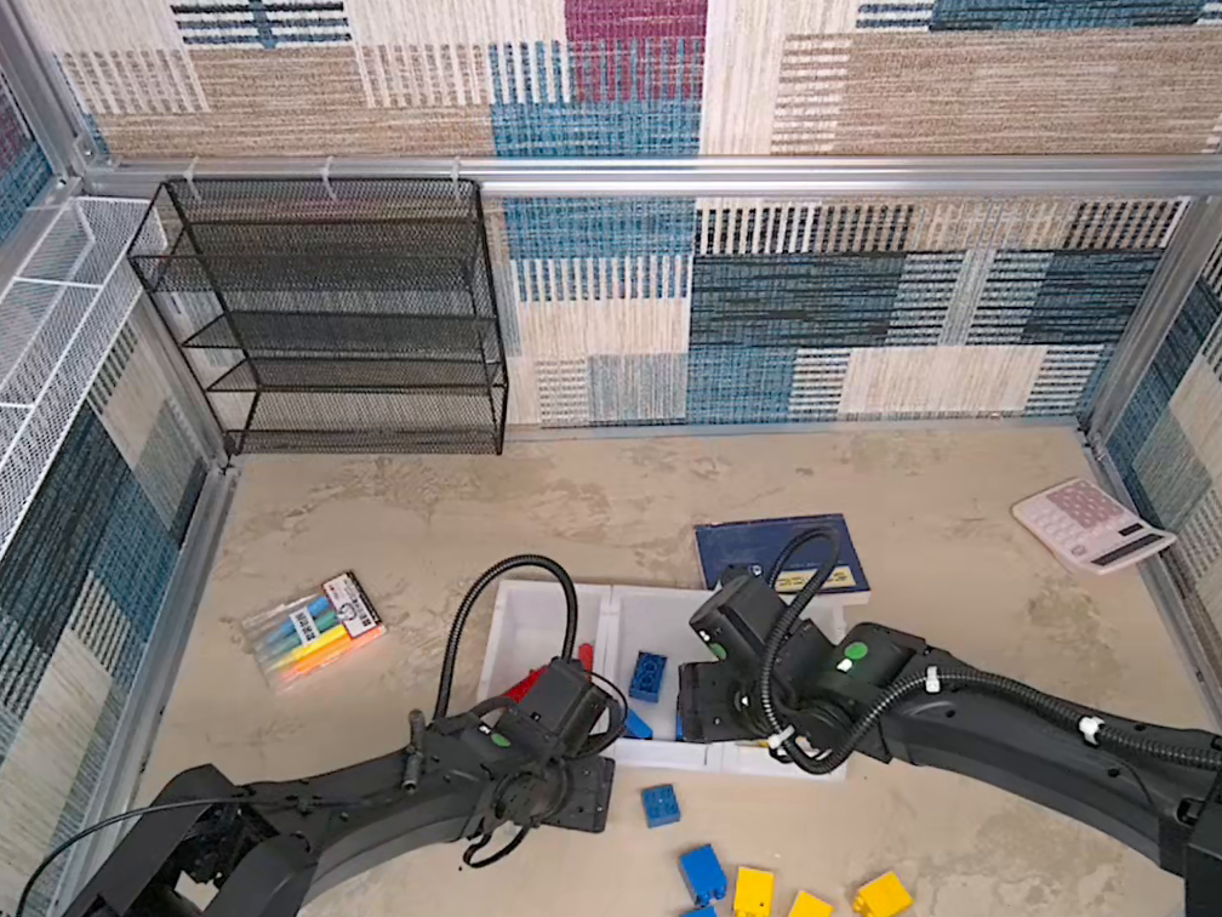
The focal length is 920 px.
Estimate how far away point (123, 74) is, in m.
0.88
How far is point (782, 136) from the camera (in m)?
0.95
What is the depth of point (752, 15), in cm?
85.3
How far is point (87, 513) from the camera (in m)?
0.98
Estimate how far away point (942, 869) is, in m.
0.87
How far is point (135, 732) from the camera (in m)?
1.01
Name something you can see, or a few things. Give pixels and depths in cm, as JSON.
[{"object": "blue small lego brick", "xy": [661, 803], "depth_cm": 89.3}, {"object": "yellow lego brick", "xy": [884, 900], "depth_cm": 82.3}, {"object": "pink calculator", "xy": [1102, 534], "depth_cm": 108.8}, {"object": "blue lego brick", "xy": [701, 867], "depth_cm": 84.9}, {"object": "black wire shelf rack", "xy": [306, 313], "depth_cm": 111.2}]
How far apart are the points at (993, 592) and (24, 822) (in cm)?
102.8
